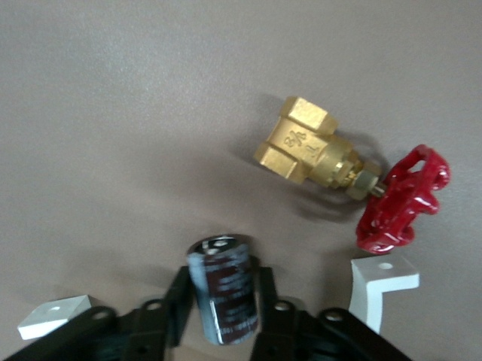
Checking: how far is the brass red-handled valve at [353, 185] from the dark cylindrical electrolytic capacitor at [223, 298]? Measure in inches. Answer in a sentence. Measured in 3D, the distance from the brass red-handled valve to the dark cylindrical electrolytic capacitor is 3.1 in.
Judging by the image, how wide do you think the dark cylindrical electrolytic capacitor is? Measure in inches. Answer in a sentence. The dark cylindrical electrolytic capacitor is roughly 1.2 in across.
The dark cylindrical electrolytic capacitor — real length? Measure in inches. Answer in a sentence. Measured along its longest side, the dark cylindrical electrolytic capacitor is about 2.0 in.
